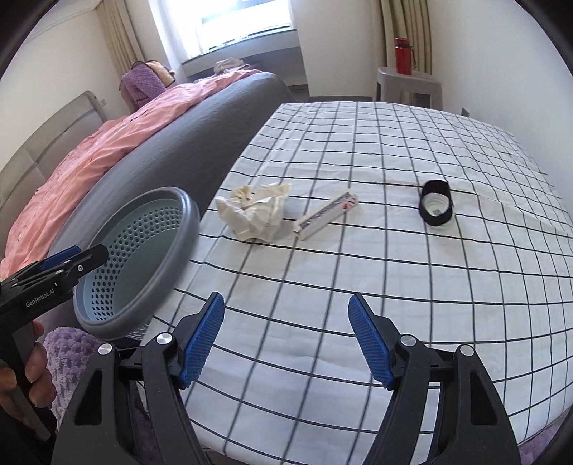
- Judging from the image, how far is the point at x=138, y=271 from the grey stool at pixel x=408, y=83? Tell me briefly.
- Best guess: 1126 mm.
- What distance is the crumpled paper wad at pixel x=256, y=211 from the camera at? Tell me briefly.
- Roughly 225 mm from the viewpoint.
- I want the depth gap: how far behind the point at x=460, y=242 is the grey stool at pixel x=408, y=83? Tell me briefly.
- Roughly 453 mm.
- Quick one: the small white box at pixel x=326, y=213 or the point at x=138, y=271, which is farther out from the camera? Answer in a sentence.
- That would be the point at x=138, y=271.
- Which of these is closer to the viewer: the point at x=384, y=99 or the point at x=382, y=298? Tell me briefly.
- Looks like the point at x=382, y=298.
